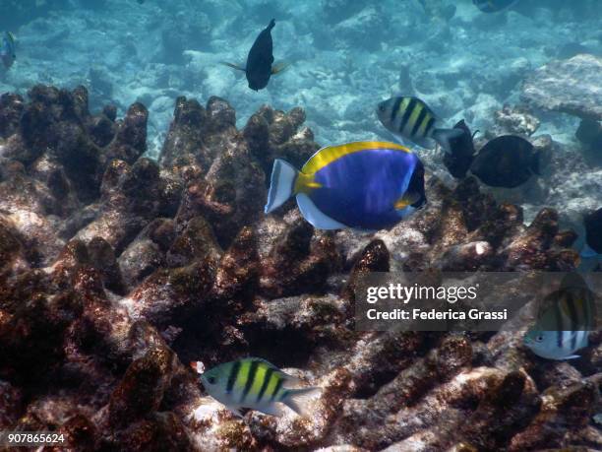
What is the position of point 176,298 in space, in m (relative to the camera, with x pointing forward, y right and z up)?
(3.15, -0.98, -0.57)

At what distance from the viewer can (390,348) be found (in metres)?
3.14

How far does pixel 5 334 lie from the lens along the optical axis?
90.1 inches

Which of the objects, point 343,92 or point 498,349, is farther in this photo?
point 343,92

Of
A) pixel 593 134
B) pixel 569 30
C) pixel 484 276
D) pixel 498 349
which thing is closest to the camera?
pixel 498 349

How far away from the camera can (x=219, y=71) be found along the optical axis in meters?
22.4

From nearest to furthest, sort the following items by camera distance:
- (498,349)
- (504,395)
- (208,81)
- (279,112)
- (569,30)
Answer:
(504,395) → (498,349) → (279,112) → (208,81) → (569,30)

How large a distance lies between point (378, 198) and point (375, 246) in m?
1.62

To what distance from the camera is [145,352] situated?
2.70 metres

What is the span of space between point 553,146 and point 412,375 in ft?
30.3

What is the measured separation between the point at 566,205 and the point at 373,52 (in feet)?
72.5

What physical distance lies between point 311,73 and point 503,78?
10.3 m

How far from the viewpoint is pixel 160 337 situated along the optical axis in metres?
2.94

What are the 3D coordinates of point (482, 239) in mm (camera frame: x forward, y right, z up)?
(4199, 1907, -145)

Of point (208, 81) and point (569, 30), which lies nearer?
point (208, 81)

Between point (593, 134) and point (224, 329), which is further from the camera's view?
point (593, 134)

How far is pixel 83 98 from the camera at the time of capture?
7.57 metres

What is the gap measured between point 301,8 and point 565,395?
34792 mm

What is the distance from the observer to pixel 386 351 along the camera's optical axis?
314 cm

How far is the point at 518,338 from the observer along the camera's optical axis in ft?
10.6

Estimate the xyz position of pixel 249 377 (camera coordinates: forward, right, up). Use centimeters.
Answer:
(216, -28, -82)

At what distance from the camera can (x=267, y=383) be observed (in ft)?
7.10

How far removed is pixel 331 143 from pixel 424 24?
64.3ft
